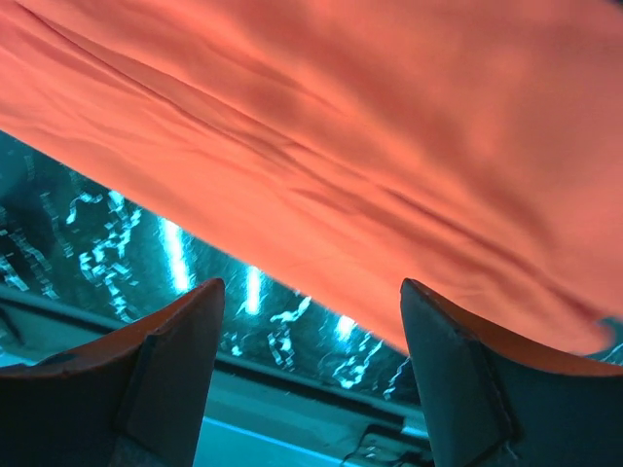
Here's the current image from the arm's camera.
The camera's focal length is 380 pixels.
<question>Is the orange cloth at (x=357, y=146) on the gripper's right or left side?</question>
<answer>Right.</answer>
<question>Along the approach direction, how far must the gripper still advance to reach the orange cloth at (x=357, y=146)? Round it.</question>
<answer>7 centimeters.</answer>
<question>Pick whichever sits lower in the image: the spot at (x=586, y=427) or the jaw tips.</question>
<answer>The spot at (x=586, y=427).</answer>
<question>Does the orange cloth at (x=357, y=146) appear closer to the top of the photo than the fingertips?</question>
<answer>Yes.</answer>
